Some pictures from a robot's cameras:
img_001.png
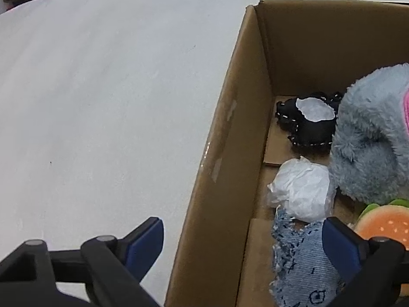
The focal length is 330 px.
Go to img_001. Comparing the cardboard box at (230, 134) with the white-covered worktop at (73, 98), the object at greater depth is the white-covered worktop.
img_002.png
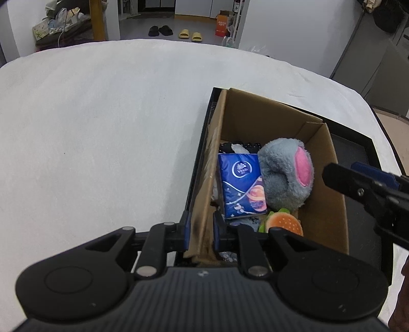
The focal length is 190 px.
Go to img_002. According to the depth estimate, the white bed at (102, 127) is 277 mm from the camera.
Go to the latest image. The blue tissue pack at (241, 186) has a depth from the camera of 182 mm.
